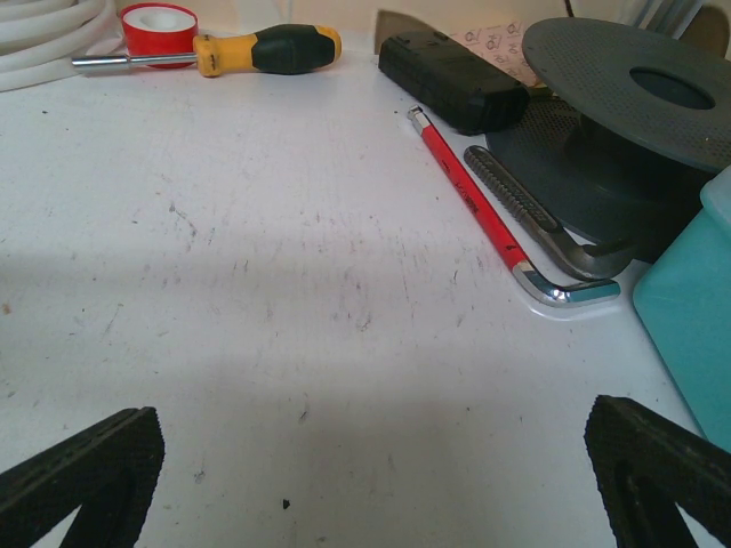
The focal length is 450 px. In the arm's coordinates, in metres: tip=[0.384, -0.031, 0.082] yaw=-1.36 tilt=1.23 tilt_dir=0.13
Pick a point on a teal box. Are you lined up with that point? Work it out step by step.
Teal box: pixel (691, 308)
Going straight down, the gripper lands at: (326, 511)
Error right in the image ≈ 0.152 m
Error up in the image ≈ 0.081 m
Image right, in the arm's axes = (cos(yaw), sin(yaw)) = (cos(-1.36), sin(-1.36)) = (0.209, -0.978)
Image up, in the arm's axes = (-sin(yaw), cos(yaw)) = (0.978, 0.209)
Move = error right × image right + error up × image up = 0.152 × (0.209, -0.978) + 0.081 × (0.978, 0.209) = (0.111, -0.132) m
Goal = tip + move = (0.384, -0.031) + (0.111, -0.132) = (0.495, -0.163) m
Distance to move = √(0.111² + (-0.132)²) = 0.172 m
Lined up (within 0.02 m)? 0.172 ≥ 0.02, so no
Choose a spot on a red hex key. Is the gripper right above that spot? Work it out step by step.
Red hex key: pixel (480, 211)
Going straight down, the gripper lands at: (326, 511)
Error right in the image ≈ 0.076 m
Error up in the image ≈ 0.158 m
Image right, in the arm's axes = (cos(yaw), sin(yaw)) = (cos(-1.36), sin(-1.36)) = (0.209, -0.978)
Image up, in the arm's axes = (-sin(yaw), cos(yaw)) = (0.978, 0.209)
Move = error right × image right + error up × image up = 0.076 × (0.209, -0.978) + 0.158 × (0.978, 0.209) = (0.170, -0.041) m
Goal = tip + move = (0.384, -0.031) + (0.170, -0.041) = (0.554, -0.072) m
Distance to move = √(0.170² + (-0.041)²) = 0.175 m
Lined up (within 0.02 m)? 0.175 ≥ 0.02, so no
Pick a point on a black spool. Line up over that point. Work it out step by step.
Black spool: pixel (623, 103)
Going straight down, the gripper lands at: (326, 511)
Error right in the image ≈ 0.143 m
Error up in the image ≈ 0.194 m
Image right, in the arm's axes = (cos(yaw), sin(yaw)) = (cos(-1.36), sin(-1.36)) = (0.209, -0.978)
Image up, in the arm's axes = (-sin(yaw), cos(yaw)) = (0.978, 0.209)
Move = error right × image right + error up × image up = 0.143 × (0.209, -0.978) + 0.194 × (0.978, 0.209) = (0.220, -0.099) m
Goal = tip + move = (0.384, -0.031) + (0.220, -0.099) = (0.604, -0.130) m
Distance to move = √(0.220² + (-0.099)²) = 0.241 m
Already lined up (within 0.02 m)? 0.241 ≥ 0.02, so no
